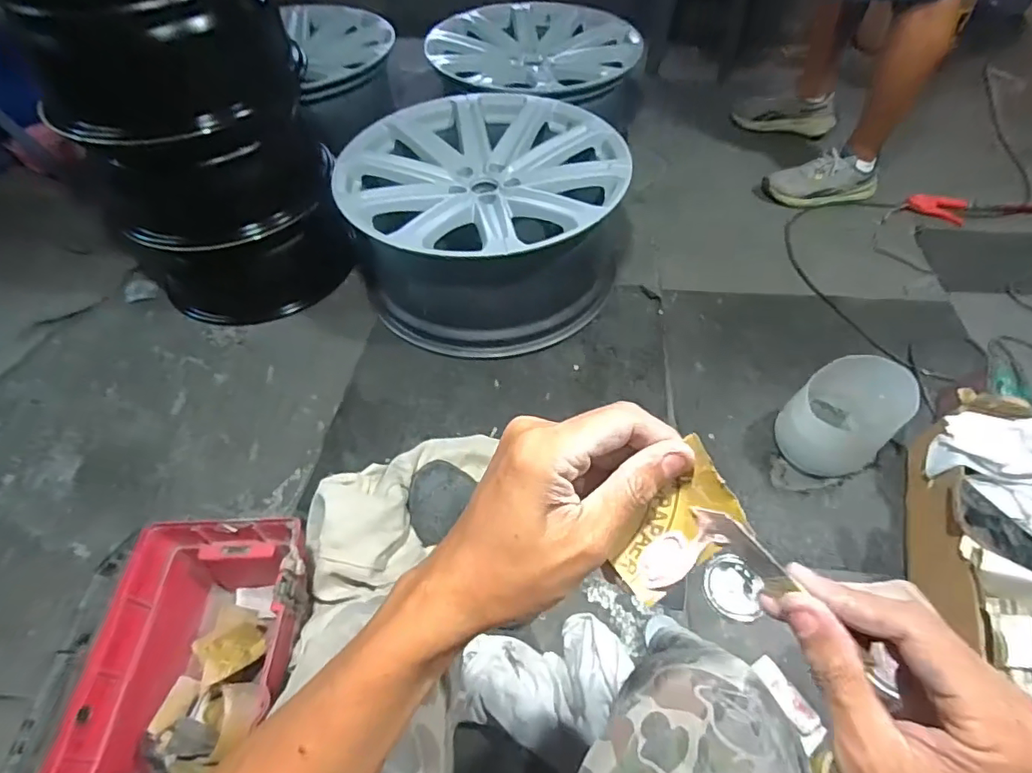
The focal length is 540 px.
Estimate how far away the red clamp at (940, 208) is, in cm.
134.0
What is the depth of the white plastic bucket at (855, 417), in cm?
86.9
